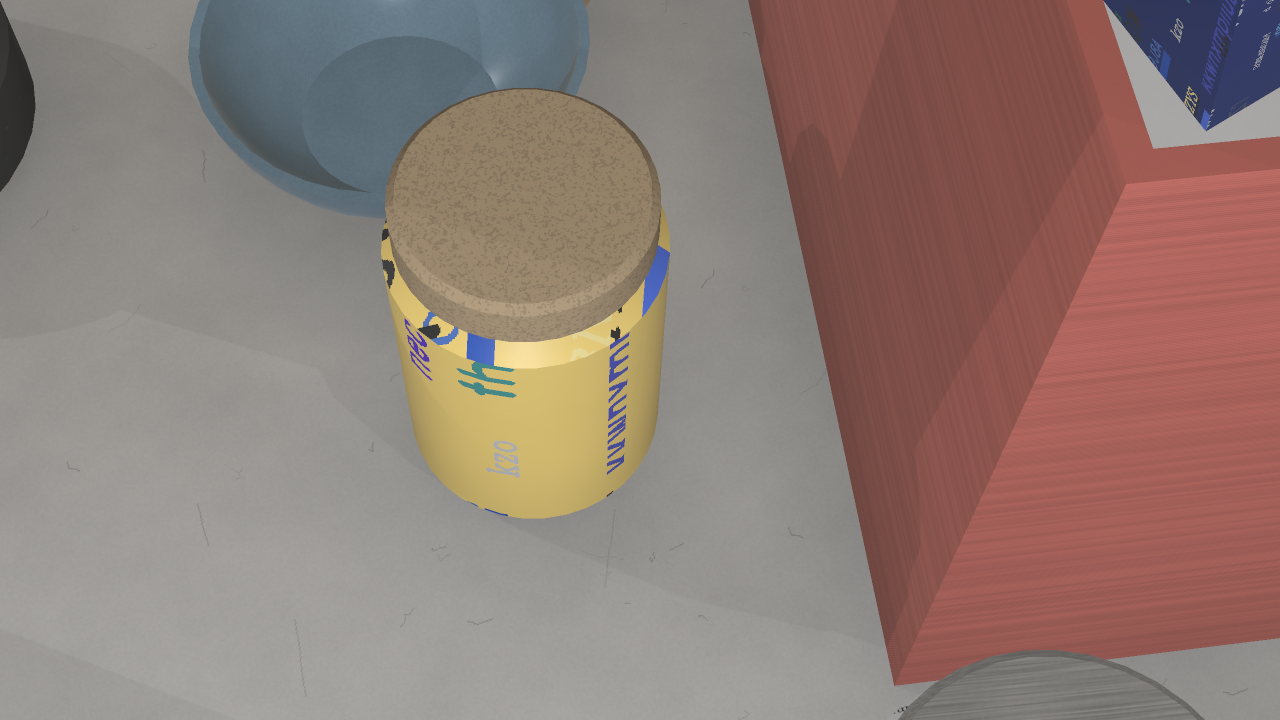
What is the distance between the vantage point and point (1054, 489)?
349 mm

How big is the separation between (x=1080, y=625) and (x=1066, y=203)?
6.82 inches

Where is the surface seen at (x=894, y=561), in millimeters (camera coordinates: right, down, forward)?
(62, 49, 431)

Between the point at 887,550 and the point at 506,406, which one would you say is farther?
the point at 887,550

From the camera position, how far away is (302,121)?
52.1 centimetres

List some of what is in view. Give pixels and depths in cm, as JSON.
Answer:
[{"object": "jar", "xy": [528, 298], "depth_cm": 37.4}]

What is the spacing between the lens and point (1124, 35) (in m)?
0.412

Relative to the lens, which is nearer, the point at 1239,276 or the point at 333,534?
the point at 1239,276

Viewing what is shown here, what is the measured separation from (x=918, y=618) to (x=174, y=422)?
206 millimetres

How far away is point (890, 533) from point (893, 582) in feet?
0.041

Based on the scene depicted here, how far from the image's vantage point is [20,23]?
54.2 centimetres

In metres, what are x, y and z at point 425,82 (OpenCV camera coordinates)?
(-0.064, -0.083, 0.530)

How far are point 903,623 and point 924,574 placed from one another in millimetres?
31

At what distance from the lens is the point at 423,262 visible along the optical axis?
37.8 cm

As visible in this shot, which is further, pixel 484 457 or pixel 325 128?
pixel 325 128

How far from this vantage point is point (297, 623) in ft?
1.476

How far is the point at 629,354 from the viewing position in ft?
1.327

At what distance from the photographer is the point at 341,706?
44.0 cm
